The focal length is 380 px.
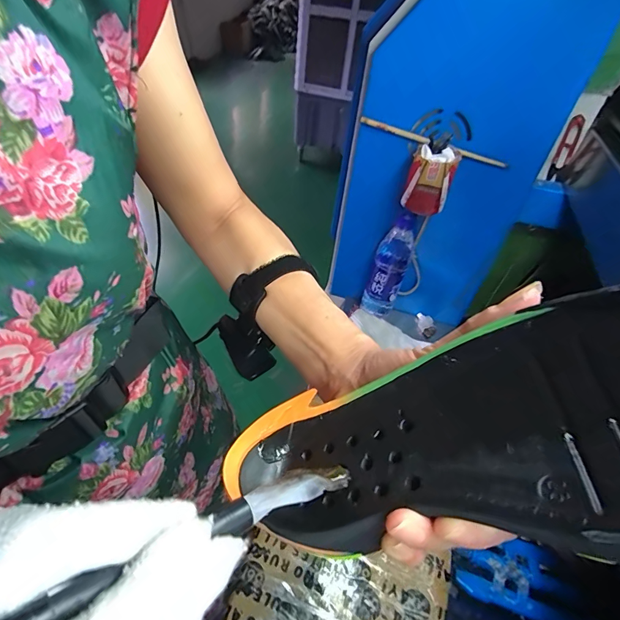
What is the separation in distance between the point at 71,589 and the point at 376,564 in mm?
438

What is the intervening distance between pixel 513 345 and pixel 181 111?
248 mm

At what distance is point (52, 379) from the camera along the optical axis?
197 mm

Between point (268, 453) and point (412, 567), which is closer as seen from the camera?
point (268, 453)

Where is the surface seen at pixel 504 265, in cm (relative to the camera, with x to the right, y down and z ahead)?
(36.1, -8.0, 74.9)

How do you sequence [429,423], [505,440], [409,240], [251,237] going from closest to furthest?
[505,440]
[429,423]
[251,237]
[409,240]

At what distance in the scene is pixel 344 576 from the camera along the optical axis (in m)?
0.454

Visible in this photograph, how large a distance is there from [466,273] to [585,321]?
695 millimetres

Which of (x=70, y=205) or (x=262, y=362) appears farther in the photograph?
(x=262, y=362)

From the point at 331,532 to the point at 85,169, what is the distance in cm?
20.8

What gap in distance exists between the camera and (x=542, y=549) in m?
0.525

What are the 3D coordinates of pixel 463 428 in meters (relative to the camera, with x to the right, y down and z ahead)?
(0.070, 0.056, 0.180)

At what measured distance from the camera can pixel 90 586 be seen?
0.134 meters

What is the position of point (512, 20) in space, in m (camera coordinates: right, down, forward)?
(0.310, -0.445, 0.641)

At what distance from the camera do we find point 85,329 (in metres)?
0.202

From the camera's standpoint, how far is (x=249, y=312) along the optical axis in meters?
0.329

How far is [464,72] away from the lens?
75.3cm

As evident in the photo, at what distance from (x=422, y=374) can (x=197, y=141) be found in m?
0.230

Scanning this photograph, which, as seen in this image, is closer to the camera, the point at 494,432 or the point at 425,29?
the point at 494,432

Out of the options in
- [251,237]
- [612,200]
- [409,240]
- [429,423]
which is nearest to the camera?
[429,423]

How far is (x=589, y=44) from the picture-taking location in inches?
20.95

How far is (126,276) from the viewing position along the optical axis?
8.41 inches

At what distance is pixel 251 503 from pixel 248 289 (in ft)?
0.601
